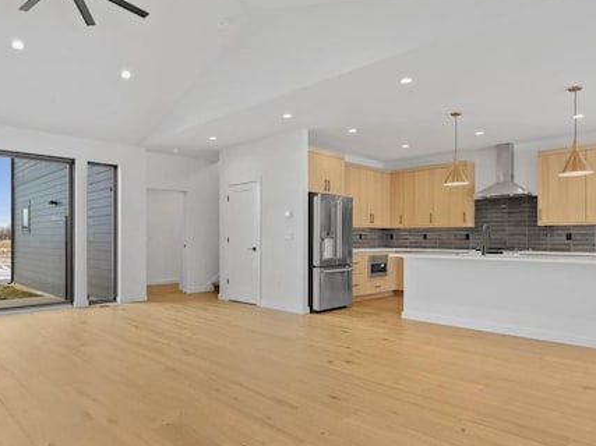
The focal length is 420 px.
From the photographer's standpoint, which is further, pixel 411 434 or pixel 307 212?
pixel 307 212

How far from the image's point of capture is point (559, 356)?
4207 mm

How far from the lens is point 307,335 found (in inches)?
190

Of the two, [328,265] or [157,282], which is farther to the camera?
[157,282]

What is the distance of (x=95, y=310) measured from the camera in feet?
20.0

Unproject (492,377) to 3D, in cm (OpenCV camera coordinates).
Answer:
(153, 124, 353)

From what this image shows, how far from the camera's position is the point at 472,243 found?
827cm

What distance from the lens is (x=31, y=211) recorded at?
6936 mm

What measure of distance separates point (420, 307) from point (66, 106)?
5.63 meters

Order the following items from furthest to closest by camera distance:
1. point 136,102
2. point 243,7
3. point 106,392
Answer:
point 136,102 → point 243,7 → point 106,392

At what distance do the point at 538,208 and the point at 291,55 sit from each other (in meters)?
4.91

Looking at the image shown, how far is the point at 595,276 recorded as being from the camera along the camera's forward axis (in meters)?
4.64

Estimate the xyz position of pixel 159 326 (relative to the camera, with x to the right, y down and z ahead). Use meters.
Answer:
(-1.73, 1.30, 5.04)

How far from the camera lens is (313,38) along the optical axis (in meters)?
4.40

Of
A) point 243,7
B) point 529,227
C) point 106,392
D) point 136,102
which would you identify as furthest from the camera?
point 529,227

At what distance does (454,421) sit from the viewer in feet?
8.71

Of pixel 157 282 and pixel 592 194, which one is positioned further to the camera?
pixel 157 282

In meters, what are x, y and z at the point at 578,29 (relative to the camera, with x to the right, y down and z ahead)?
(2.13, -1.48, 3.55)

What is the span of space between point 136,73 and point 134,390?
4.21 m

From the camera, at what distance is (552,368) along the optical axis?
3802mm

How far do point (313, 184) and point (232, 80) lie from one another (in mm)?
2048

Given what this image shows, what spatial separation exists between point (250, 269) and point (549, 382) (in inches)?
178

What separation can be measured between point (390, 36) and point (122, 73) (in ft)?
11.4
